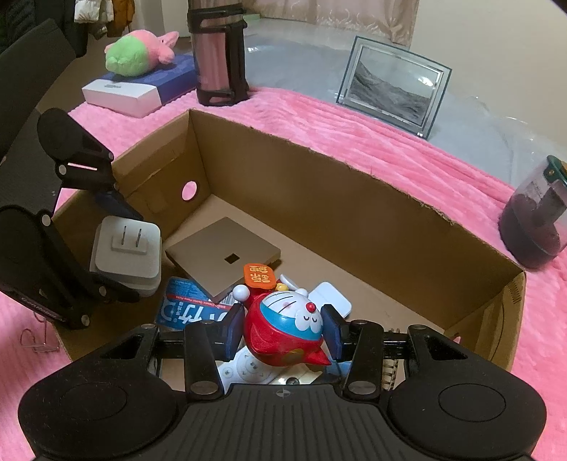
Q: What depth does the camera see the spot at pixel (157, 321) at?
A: 21.3 centimetres
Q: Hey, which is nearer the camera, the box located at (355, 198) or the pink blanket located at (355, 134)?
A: the box
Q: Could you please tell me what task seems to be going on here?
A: A gripper seems to be picking up or placing a shiny red item in a cardboard box of assorted things.
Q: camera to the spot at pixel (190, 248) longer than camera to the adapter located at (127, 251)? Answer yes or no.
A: yes
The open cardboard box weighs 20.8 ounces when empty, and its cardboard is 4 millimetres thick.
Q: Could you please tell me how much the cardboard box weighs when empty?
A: The cardboard box weighs 20.8 ounces when empty.
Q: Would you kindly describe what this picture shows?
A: A black gripper holds a shiny red, rounded item over an open cardboard box of mixed objects on a pink cloth, with a pink and green plush, dark see-through containers and a silver frame behind it.
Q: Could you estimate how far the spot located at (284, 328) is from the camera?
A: 11.6 centimetres
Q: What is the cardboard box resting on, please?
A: It is resting on a bright pink cloth spread over a surface.
